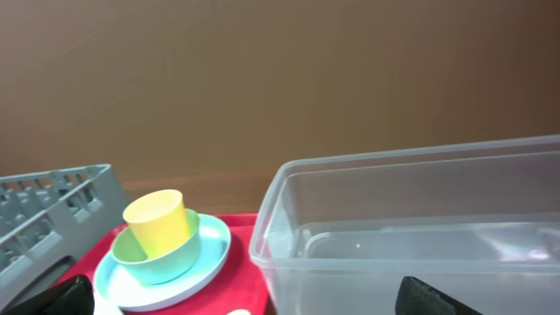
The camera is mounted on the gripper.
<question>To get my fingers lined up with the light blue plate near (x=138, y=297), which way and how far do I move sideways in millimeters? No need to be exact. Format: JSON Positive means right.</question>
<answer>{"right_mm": -129}</answer>
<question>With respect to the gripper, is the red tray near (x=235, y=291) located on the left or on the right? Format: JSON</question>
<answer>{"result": "left"}</answer>
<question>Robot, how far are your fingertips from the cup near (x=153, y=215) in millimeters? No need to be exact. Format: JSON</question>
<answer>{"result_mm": 305}</answer>
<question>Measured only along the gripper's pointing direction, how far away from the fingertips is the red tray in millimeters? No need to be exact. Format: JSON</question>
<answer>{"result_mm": 200}</answer>
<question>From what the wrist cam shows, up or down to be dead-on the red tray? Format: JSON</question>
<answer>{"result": "down"}</answer>
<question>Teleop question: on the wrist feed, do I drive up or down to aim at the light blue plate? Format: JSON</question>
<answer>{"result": "down"}</answer>
